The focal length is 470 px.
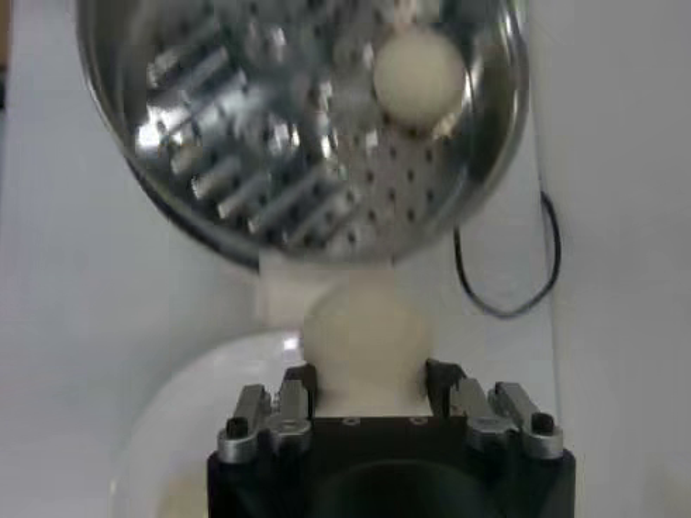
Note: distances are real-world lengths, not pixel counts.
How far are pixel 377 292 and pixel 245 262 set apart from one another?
0.128 metres

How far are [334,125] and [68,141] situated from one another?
11.08 inches

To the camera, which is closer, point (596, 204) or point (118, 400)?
point (118, 400)

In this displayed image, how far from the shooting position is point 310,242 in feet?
1.160

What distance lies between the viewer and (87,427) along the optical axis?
429 mm

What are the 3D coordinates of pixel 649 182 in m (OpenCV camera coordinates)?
(0.281, -0.071, 0.421)

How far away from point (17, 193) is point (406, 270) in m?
0.395

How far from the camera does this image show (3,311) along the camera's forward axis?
16.92 inches

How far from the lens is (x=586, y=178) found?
0.504 metres

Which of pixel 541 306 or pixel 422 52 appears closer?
pixel 422 52

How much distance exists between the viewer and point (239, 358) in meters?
0.448

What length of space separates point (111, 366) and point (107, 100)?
26.6cm

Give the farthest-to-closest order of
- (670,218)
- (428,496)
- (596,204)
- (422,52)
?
(596,204) > (670,218) > (422,52) > (428,496)

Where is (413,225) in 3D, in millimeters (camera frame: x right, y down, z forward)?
(54, -26, 372)

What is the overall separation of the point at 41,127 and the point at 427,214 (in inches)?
15.21

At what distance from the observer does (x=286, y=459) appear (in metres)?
0.143

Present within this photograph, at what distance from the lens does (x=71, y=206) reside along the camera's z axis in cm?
45.5

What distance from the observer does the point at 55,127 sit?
0.462 meters

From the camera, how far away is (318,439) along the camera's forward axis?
15.3 centimetres

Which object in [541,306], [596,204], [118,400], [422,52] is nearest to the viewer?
[422,52]

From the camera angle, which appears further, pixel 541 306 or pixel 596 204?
pixel 541 306

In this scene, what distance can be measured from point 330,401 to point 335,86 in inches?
10.20

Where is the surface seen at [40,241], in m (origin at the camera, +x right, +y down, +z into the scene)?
(-0.292, -0.017, 0.445)
